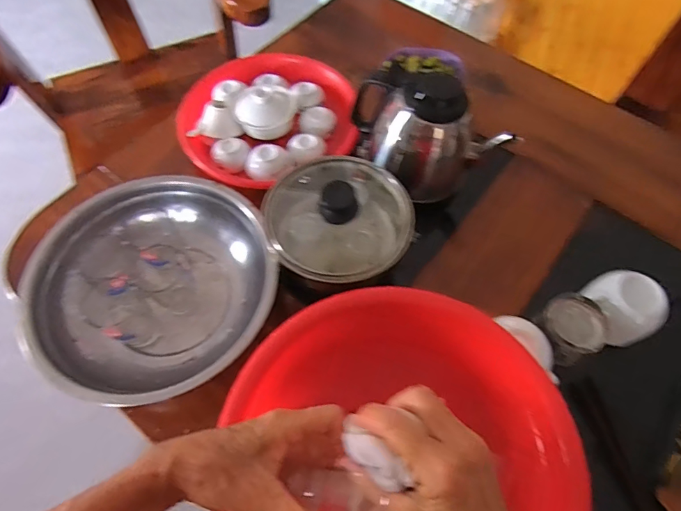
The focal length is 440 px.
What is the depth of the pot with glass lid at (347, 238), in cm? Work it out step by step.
Endpoints: (264, 225), (415, 225)
Actual span ≈ 17.7 cm
Span in the image = 415 - 264 = 151 px
Depth = focal length × actual span / span in the image = 440 × 17.7 / 151 = 51.6 cm
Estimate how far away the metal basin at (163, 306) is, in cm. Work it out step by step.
Endpoints: (17, 287), (277, 287)
Actual span ≈ 29.9 cm
Span in the image = 277 - 17 = 260 px
Depth = focal length × actual span / span in the image = 440 × 29.9 / 260 = 50.6 cm
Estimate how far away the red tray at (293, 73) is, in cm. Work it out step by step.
Endpoints: (175, 132), (358, 132)
Actual span ≈ 26.4 cm
Span in the image = 358 - 175 = 183 px
Depth = focal length × actual span / span in the image = 440 × 26.4 / 183 = 63.5 cm
